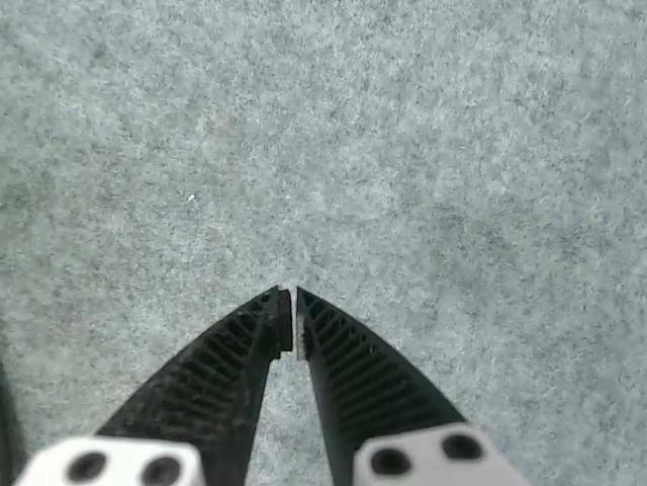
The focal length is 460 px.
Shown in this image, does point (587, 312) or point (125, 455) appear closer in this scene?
point (125, 455)

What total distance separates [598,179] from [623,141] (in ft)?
0.064

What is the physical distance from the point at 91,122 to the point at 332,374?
0.482 feet

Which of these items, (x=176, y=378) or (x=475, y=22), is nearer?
(x=176, y=378)

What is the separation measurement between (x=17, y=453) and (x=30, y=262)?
88mm

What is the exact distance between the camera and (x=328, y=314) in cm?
12.5

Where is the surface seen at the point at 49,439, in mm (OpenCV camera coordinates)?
(-119, 90, 203)

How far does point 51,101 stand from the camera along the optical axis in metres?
0.184

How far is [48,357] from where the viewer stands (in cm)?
19.7

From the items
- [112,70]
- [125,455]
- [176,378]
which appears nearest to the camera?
[125,455]

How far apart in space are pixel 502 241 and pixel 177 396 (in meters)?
0.161

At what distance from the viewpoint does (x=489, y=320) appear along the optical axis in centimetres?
21.0

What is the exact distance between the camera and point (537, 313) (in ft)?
0.690

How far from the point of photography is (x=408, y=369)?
0.099 meters

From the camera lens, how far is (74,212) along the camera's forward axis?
0.189 meters

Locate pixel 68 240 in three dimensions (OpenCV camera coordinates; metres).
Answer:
(-0.103, 0.002, 0.191)

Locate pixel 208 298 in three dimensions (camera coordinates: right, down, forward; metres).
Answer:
(-0.047, 0.027, 0.198)

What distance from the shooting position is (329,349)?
10.9cm

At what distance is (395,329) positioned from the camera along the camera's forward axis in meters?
0.207

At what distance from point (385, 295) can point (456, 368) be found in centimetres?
4.8

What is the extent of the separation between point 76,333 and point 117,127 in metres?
0.089

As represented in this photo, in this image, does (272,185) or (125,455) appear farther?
(272,185)

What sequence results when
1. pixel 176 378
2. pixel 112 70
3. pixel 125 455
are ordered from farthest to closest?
pixel 112 70 → pixel 176 378 → pixel 125 455
